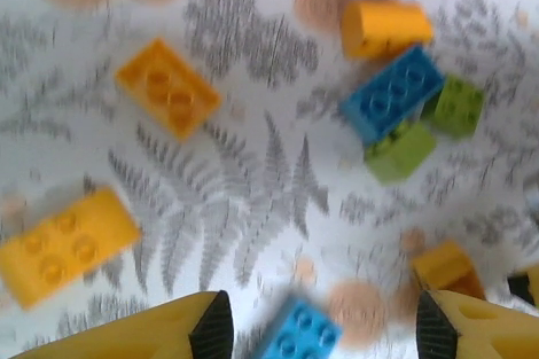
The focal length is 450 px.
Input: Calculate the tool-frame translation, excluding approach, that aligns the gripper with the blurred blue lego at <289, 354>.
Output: Left: 1.6 centimetres, down: 12.5 centimetres
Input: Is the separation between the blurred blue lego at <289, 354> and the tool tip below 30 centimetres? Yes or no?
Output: Yes
